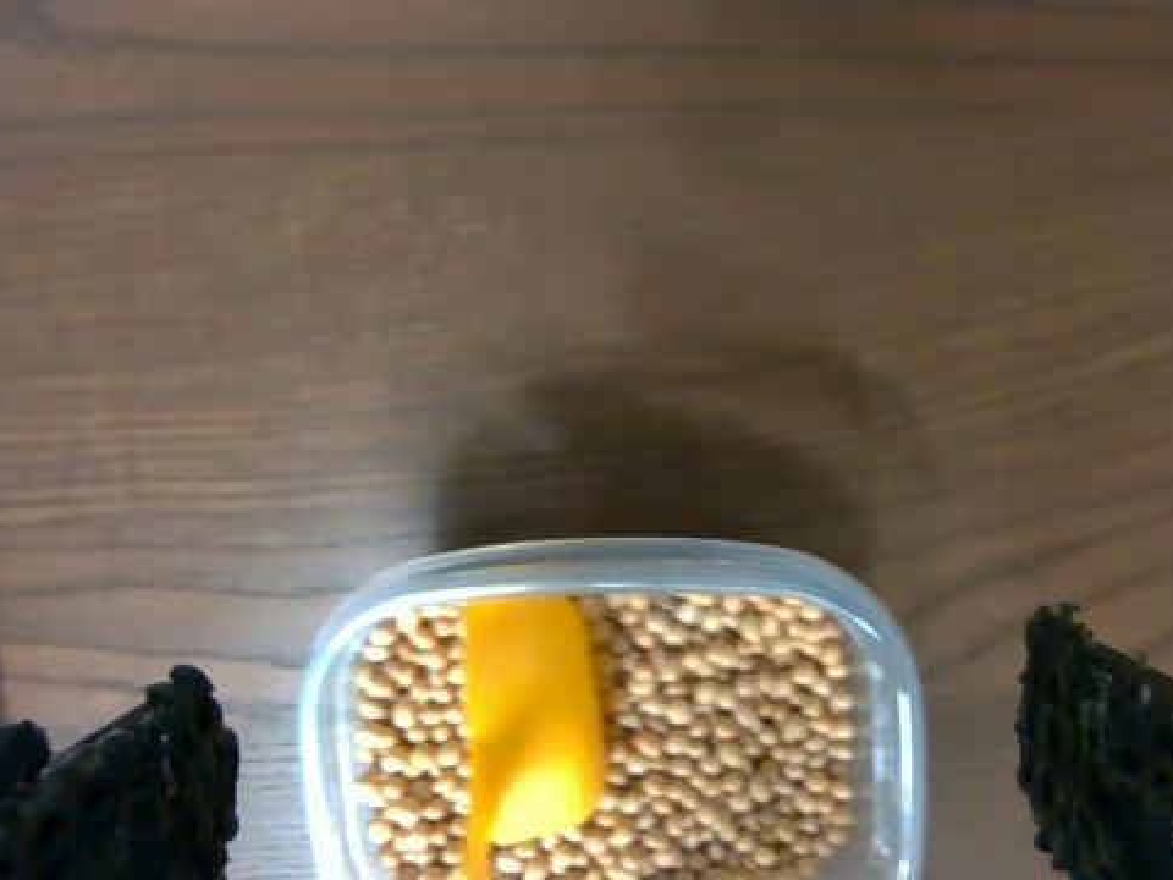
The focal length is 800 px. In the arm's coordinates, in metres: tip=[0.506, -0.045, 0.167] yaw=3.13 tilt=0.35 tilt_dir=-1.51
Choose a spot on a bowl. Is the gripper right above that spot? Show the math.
Bowl: at (590, 565)
Going straight down, the gripper lands at: (609, 539)
Gap right in the picture ≈ -0.005 m
Gap up in the picture ≈ -0.006 m
Picture right, in the arm's axes = (cos(yaw), sin(yaw)) = (cos(3.13), sin(3.13)) = (-1.000, 0.012)
Picture up, in the arm's axes = (-sin(yaw), cos(yaw)) = (-0.012, -1.000)
Move = gap right · picture right + gap up · picture up = -0.005 · (-1.000, 0.012) + (-0.006) · (-0.012, -1.000) = (0.005, 0.006) m
Goal = tip + move = (0.506, -0.045) + (0.005, 0.006) = (0.511, -0.039) m
Distance to move = √(0.005² + 0.006²) = 0.008 m
Lined up (within 0.02 m)? 0.008 < 0.02, so yes
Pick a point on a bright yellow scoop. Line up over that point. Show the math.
Bright yellow scoop: at (531, 693)
Going straight down, the gripper lands at: (609, 539)
Gap right in the picture ≈ -0.019 m
Gap up in the picture ≈ -0.036 m
Picture right, in the arm's axes = (cos(yaw), sin(yaw)) = (cos(3.13), sin(3.13)) = (-1.000, 0.012)
Picture up, in the arm's axes = (-sin(yaw), cos(yaw)) = (-0.012, -1.000)
Move = gap right · picture right + gap up · picture up = -0.019 · (-1.000, 0.012) + (-0.036) · (-0.012, -1.000) = (0.019, 0.036) m
Goal = tip + move = (0.506, -0.045) + (0.019, 0.036) = (0.525, -0.009) m
Distance to move = √(0.019² + 0.036²) = 0.041 m
Lined up before moving (within 0.02 m)? 0.041 ≥ 0.02, so no
